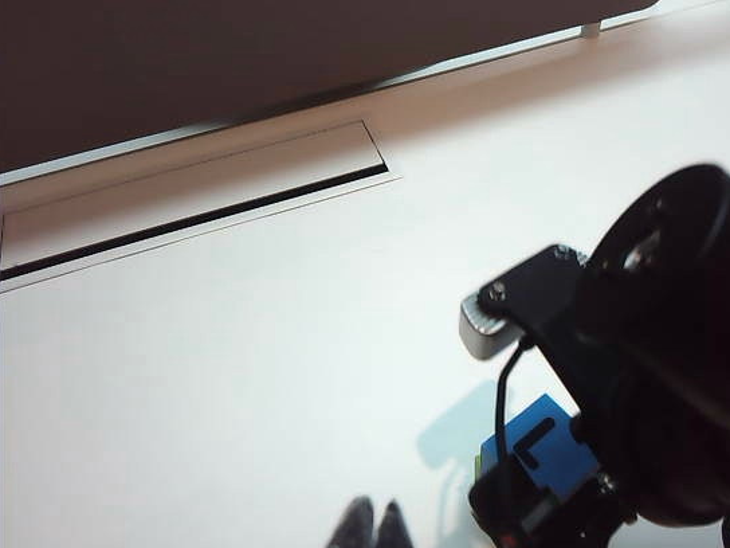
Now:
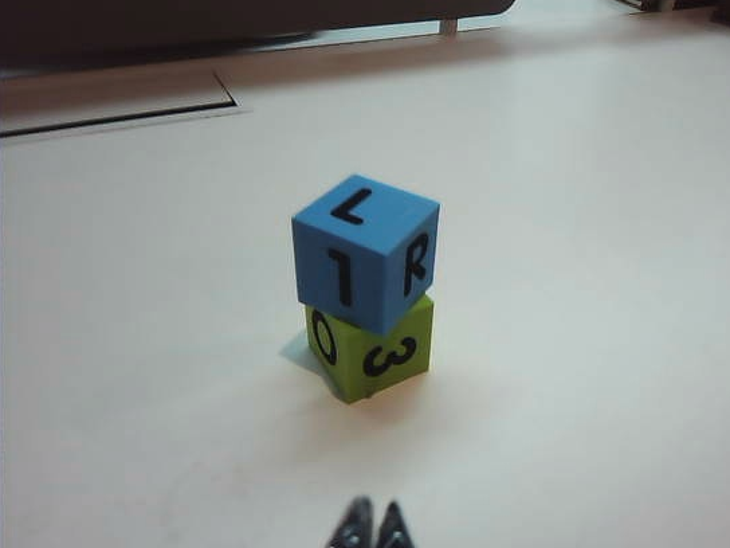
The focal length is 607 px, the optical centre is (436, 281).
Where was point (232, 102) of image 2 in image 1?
[383, 165]
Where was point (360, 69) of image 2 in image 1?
[502, 102]
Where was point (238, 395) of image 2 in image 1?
[425, 536]
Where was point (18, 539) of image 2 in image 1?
out of view
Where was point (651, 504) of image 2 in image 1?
out of view
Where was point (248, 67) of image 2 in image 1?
[395, 109]
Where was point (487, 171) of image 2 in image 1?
hidden
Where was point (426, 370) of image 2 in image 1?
hidden
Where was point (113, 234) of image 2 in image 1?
[307, 345]
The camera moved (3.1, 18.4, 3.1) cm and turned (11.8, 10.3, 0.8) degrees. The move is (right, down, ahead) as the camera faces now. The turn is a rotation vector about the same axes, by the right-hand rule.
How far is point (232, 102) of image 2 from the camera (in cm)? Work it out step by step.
Match in image 1: (383, 165)
Lens distortion: small
Corrected for the turn = (383, 165) rotated by (-11.8, -10.3, -0.8) degrees = (271, 292)
Parallax in y = 292 - 102 = 190 px
Pixels from centre = 292 - 281 = 11 px
Depth = (focal length * move down - pixels from centre * move ahead) / parallax = (607 * 18.4 - 11 * 3.1) / 190 = (11168.8 - 34.1) / 190 = 11134.7 / 190 = 58.6 cm
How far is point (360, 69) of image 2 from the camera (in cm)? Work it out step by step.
Match in image 1: (502, 102)
Lens distortion: small
Corrected for the turn = (502, 102) rotated by (-11.8, -10.3, -0.8) degrees = (390, 232)
Parallax in y = 232 - 69 = 163 px
Pixels from centre = 232 - 281 = -49 px
Depth = (focal length * move down - pixels from centre * move ahead) / parallax = (607 * 18.4 - (-49) * 3.1) / 163 = (11168.8 - (-151.9)) / 163 = 11320.7 / 163 = 69.5 cm
